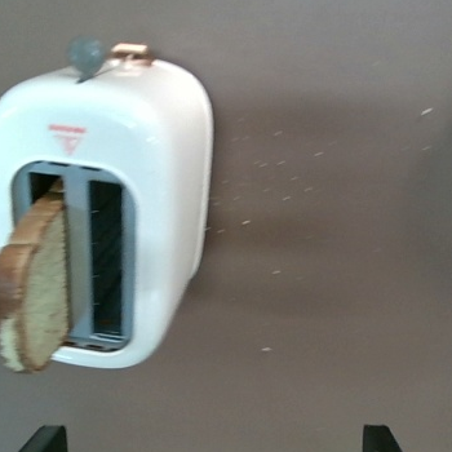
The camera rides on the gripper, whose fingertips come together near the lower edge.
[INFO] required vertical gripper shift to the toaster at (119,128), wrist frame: up: 12.3 cm
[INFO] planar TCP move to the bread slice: left: 12.6 cm, up: 1.7 cm
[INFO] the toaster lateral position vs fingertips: left: 7.1 cm
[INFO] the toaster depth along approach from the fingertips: 16.2 cm
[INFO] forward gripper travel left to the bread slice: 14.7 cm
